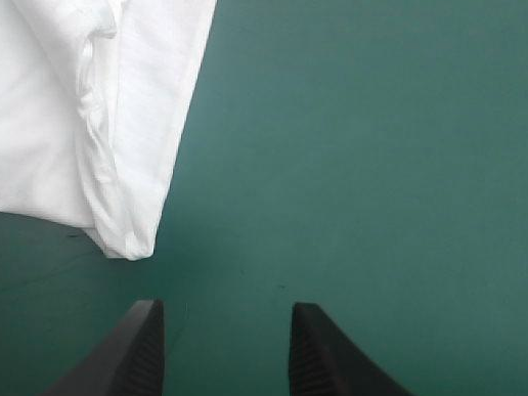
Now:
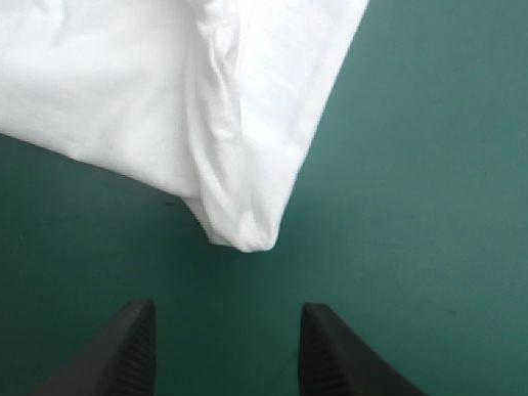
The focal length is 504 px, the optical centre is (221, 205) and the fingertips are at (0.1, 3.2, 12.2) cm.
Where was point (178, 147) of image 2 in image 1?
[76, 193]
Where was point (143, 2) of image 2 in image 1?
[41, 97]
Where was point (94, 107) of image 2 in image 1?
[11, 172]
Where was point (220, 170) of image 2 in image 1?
[106, 203]
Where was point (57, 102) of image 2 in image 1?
out of view
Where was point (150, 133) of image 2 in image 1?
[54, 186]
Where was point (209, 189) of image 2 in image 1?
[99, 218]
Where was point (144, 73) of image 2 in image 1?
[46, 144]
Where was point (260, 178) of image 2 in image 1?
[137, 208]
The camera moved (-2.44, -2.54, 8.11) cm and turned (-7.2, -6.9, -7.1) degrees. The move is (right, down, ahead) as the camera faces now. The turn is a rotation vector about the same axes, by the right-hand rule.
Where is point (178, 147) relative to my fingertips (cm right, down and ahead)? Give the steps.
In image 1: (76, 193)
Lens distortion: small
With the camera's turn undone = (76, 193) rotated by (7.2, 6.9, 7.1) degrees = (145, 116)
Shift in x = 145 - 178 = -33 px
Pixels from centre = 145 - 221 = -76 px
Depth = (focal length * move right - pixels from centre * move ahead) / shift = (504 * (-2.44) - (-76) * 8.11) / (-33) = (-1229.76 - (-616.36)) / (-33) = -613.4 / (-33) = 18.6 cm
Right of the camera = (x - centre x) * depth / focal length = (178 - 221) * 18.6 / 504 = -1.6 cm
Down from the camera = (y - centre y) * depth / focal length = (147 - 205) * 18.6 / 504 = -2.1 cm
Offset = (right, down, depth) - fingertips = (-1.6, -2.1, 18.6) - (0.1, 3.2, 12.2) = (-1.7, -5.3, 6.4) cm
Between the fingers? no
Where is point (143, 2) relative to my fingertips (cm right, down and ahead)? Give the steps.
In image 1: (41, 97)
Lens distortion: small
With the camera's turn undone = (41, 97) rotated by (7.2, 6.9, 7.1) degrees = (120, 15)
Shift in x = 120 - 143 = -23 px
Pixels from centre = 120 - 221 = -101 px
Depth = (focal length * move right - pixels from centre * move ahead) / shift = (504 * (-2.44) - (-101) * 8.11) / (-23) = (-1229.76 - (-819.11)) / (-23) = -410.65 / (-23) = 17.9 cm
Right of the camera = (x - centre x) * depth / focal length = (143 - 221) * 17.9 / 504 = -2.8 cm
Down from the camera = (y - centre y) * depth / focal length = (2 - 205) * 17.9 / 504 = -7.2 cm
Offset = (right, down, depth) - fingertips = (-2.8, -7.2, 17.9) - (0.1, 3.2, 12.2) = (-2.9, -10.4, 5.7) cm
Between the fingers? no
